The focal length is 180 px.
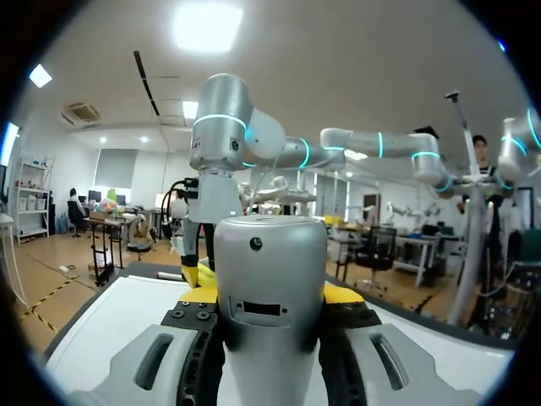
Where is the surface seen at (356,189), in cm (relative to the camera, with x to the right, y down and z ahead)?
(236.5, -59.0, 480.7)

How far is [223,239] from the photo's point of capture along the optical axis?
7.0 cm

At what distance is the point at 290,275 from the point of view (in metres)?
0.065

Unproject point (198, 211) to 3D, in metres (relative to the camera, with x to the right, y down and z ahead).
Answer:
(-0.115, 0.004, 0.252)

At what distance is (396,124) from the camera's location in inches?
92.56

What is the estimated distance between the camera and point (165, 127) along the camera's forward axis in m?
2.985

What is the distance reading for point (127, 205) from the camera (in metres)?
3.404

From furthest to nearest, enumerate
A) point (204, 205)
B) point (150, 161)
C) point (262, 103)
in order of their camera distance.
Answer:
point (150, 161) → point (262, 103) → point (204, 205)

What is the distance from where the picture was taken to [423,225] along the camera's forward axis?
2.633 meters

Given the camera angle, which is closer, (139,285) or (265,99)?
(139,285)

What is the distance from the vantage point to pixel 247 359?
64 mm

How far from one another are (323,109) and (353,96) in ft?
1.977

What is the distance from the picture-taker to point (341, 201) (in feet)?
15.522

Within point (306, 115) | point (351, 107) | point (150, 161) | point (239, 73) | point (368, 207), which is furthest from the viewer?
point (368, 207)

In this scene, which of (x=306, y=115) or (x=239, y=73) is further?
(x=306, y=115)

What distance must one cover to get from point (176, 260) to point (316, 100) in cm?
345.4

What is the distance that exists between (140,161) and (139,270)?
4685 mm

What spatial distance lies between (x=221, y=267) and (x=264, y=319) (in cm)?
2.9

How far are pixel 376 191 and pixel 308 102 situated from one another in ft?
11.627

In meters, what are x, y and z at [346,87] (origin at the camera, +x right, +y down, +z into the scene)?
(0.940, -1.605, 1.823)

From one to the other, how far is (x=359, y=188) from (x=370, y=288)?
3.375 metres

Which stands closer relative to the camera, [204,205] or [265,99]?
[204,205]

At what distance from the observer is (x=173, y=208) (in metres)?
3.310
